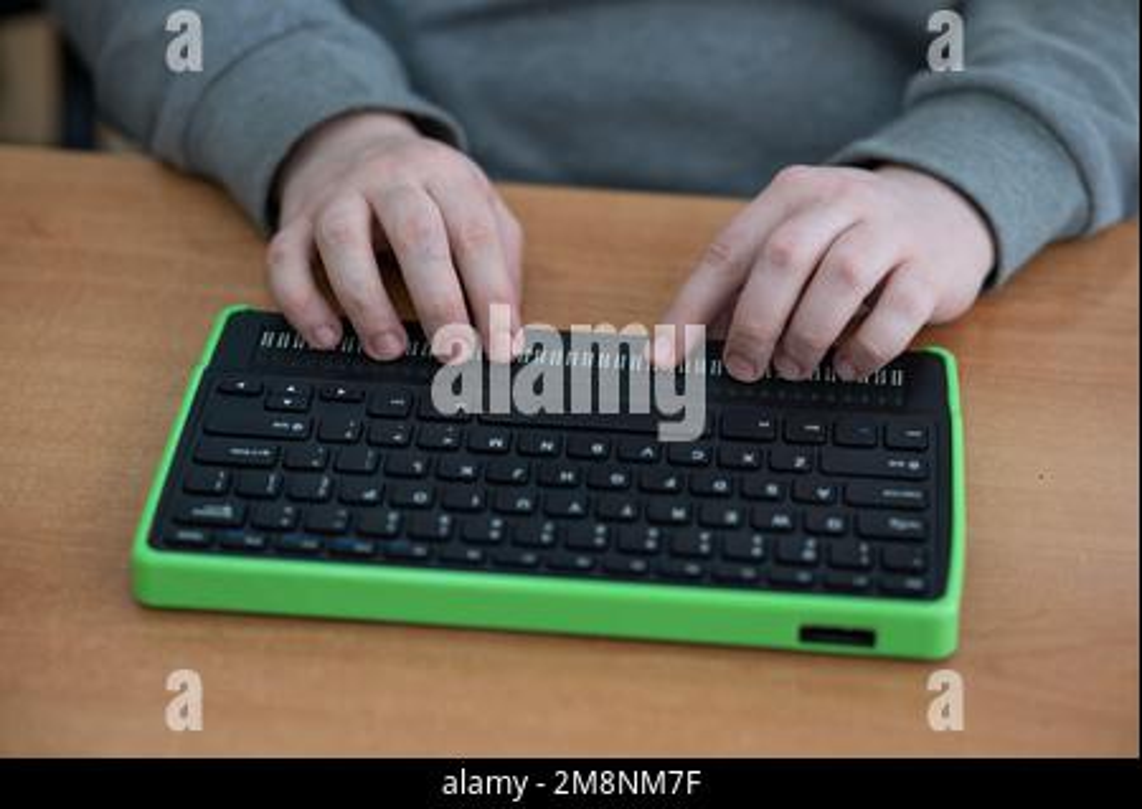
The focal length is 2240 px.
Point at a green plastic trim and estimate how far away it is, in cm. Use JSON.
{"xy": [544, 589], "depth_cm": 81.5}
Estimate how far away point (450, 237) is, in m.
0.949
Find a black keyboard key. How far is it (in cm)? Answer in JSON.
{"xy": [871, 462], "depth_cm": 85.3}
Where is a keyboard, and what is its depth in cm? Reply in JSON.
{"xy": [559, 498], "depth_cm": 83.9}
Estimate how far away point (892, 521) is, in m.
0.830
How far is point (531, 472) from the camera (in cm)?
84.9
